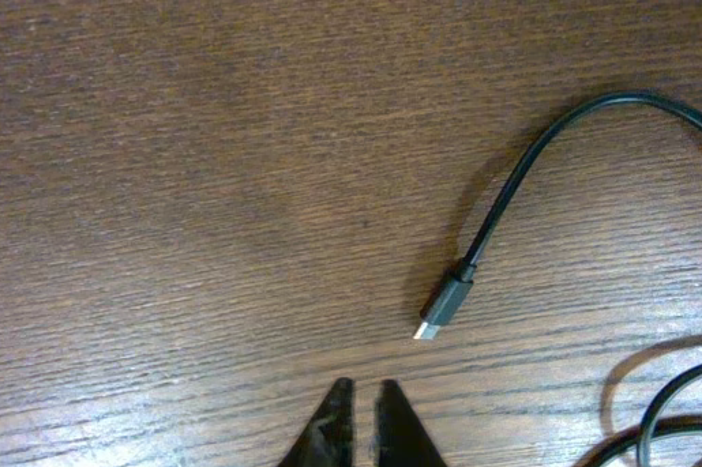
The small plug closer than 0.06 m to the fingertips? Answer yes or no.

Yes.

